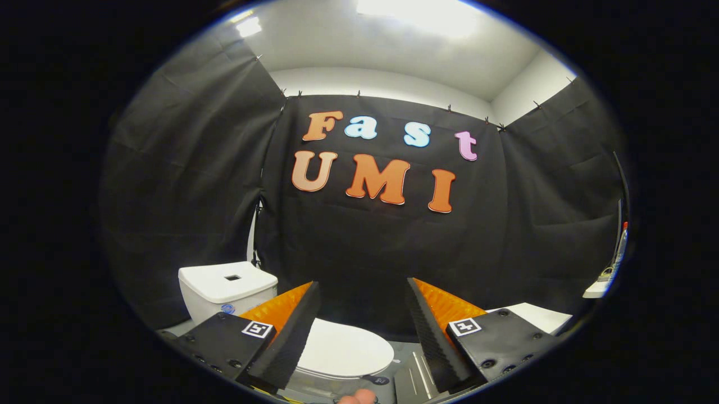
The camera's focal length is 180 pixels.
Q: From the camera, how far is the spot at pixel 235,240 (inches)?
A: 41.4 inches
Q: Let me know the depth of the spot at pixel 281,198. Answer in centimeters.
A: 121.7 centimeters
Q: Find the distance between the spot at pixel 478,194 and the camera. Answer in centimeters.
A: 104.2 centimeters
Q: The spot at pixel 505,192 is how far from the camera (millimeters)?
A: 1023 millimeters
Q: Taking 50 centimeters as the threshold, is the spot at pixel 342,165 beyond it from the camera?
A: yes
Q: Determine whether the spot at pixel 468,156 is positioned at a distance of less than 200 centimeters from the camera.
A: yes
